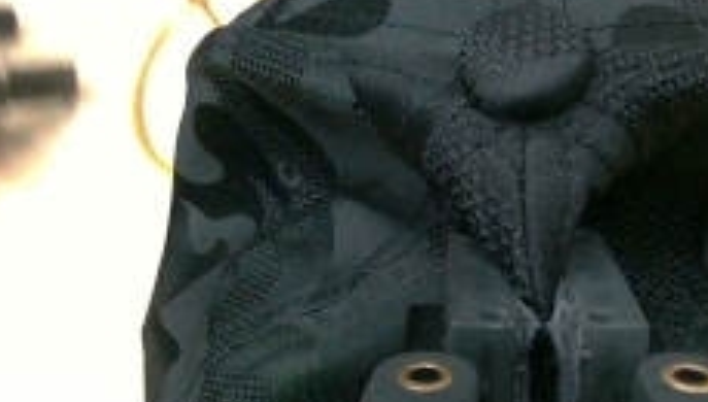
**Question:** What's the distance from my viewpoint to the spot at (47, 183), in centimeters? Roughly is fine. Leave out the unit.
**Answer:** 42

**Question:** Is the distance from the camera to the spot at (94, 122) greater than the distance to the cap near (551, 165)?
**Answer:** Yes.

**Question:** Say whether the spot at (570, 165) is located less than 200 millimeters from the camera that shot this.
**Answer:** Yes.

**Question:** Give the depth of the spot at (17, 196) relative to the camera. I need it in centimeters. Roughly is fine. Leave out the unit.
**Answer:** 43

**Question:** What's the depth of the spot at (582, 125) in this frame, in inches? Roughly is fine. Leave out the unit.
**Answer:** 3

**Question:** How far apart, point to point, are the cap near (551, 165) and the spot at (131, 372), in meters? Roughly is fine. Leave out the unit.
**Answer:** 0.30

